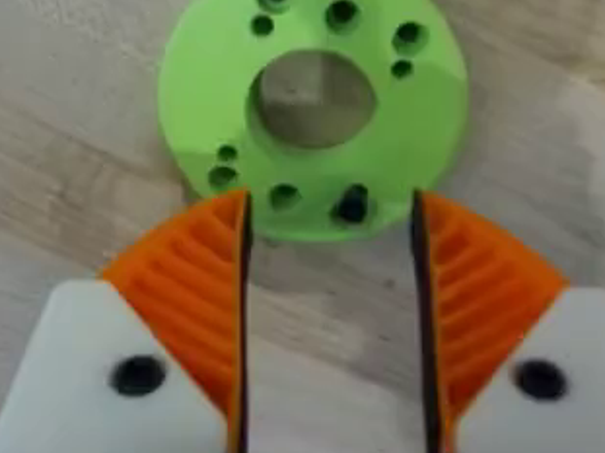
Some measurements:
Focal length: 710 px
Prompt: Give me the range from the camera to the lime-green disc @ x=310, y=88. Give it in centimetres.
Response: I'd say 22 cm.

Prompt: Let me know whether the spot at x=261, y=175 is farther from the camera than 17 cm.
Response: yes

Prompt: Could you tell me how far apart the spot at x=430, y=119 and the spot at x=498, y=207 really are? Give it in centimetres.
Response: Close to 5 cm.

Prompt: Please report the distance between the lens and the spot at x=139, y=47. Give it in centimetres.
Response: Looks like 22 cm.

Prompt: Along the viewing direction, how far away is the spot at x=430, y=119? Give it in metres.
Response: It's roughly 0.20 m from the lens.

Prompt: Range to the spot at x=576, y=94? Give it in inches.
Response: The depth is 9 in.

